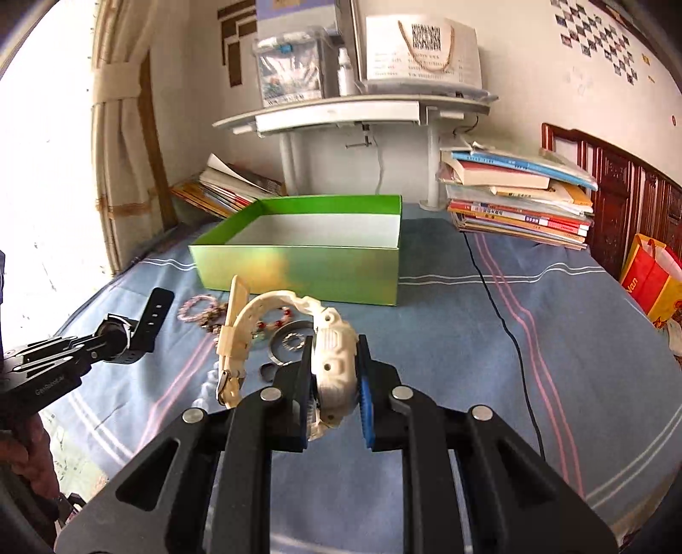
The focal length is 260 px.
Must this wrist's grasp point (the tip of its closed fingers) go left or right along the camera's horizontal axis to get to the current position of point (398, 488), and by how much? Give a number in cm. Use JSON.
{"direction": "right", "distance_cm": 4.0}

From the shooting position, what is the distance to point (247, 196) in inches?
22.04

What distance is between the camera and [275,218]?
48.7 centimetres

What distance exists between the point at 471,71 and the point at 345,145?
1.187 feet

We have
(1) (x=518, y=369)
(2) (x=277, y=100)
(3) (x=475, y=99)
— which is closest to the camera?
(1) (x=518, y=369)

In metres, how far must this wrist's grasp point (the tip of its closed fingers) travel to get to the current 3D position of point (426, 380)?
0.120

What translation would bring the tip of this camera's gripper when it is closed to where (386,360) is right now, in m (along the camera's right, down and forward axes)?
(0.044, 0.040, 0.102)

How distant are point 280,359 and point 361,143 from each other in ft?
1.806

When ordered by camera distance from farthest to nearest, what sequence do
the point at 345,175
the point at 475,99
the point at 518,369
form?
1. the point at 345,175
2. the point at 475,99
3. the point at 518,369

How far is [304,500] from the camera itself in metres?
0.127

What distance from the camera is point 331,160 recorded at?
629 millimetres

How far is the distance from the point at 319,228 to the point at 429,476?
0.437 meters

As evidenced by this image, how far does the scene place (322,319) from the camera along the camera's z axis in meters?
0.107

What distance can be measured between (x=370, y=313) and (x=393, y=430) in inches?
8.89

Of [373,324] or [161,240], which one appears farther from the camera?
[161,240]

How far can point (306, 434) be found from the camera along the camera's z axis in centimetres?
6.6

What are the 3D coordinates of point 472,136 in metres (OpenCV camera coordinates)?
(0.264, -0.274, 0.407)

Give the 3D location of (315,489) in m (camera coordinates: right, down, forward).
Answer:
(-0.015, 0.144, 0.134)

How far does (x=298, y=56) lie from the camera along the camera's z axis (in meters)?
0.374

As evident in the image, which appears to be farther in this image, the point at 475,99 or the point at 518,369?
the point at 475,99

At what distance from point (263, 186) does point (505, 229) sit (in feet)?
1.815

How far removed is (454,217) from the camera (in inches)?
18.46

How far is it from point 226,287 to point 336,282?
16.5 centimetres

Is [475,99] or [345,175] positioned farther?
[345,175]

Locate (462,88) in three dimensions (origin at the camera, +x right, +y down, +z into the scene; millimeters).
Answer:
(192, -291, 291)

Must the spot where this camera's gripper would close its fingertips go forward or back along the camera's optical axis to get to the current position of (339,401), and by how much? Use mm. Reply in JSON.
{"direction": "back", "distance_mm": 46}

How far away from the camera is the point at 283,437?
62 mm
